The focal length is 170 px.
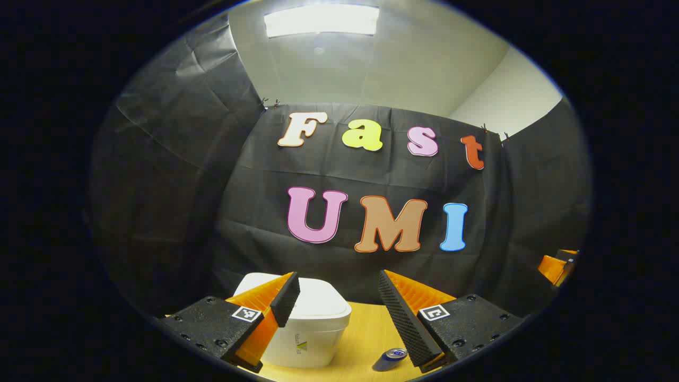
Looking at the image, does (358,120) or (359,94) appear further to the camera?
(359,94)

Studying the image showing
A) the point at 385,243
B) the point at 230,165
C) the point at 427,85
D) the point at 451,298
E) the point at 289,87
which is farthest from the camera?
the point at 289,87

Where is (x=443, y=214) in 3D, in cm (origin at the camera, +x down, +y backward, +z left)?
(11.6, -69.2, -49.8)

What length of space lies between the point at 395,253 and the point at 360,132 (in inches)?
28.88

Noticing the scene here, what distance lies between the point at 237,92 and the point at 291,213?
81.8 cm

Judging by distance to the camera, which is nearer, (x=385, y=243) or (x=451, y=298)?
(x=451, y=298)

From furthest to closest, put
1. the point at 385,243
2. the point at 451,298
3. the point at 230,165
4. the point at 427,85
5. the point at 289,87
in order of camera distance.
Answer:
the point at 289,87, the point at 427,85, the point at 230,165, the point at 385,243, the point at 451,298

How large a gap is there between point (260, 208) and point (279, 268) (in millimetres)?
366

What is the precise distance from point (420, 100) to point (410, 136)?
155.8 centimetres

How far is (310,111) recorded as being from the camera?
99.4 cm

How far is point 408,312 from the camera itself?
0.07 metres

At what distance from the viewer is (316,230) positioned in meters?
0.74

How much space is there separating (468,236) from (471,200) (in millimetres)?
216

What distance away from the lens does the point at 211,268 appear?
68.8 centimetres

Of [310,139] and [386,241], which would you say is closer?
[386,241]

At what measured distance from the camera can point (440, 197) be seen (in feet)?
2.34

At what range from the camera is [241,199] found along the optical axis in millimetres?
809

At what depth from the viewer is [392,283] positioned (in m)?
0.12

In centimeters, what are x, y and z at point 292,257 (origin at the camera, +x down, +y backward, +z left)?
(35.5, -73.2, 23.0)

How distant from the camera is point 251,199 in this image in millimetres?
811

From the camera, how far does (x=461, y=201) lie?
0.69 metres

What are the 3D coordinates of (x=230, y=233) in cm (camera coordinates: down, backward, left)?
(25.6, -75.9, 60.3)

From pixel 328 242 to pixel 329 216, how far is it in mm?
135
